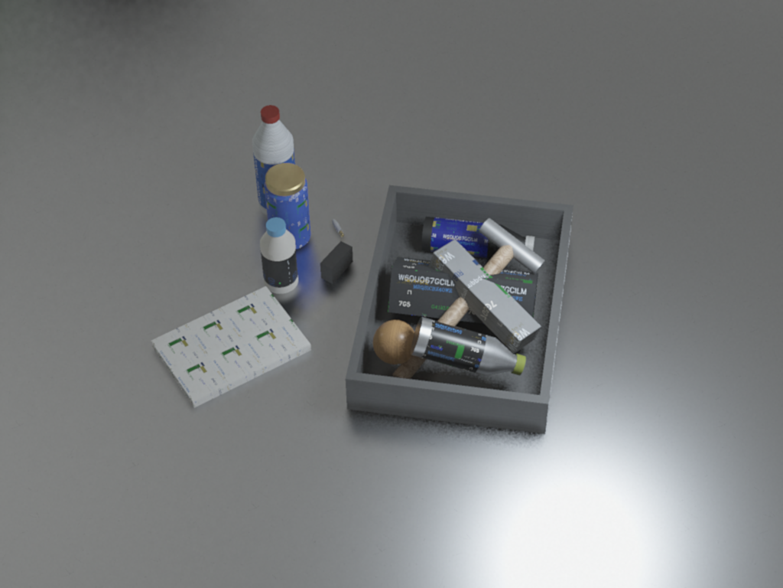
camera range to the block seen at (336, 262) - 2.63 meters
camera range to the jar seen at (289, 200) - 2.60 meters
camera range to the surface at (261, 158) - 2.64 meters
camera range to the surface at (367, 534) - 2.34 meters
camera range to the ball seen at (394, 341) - 2.45 meters
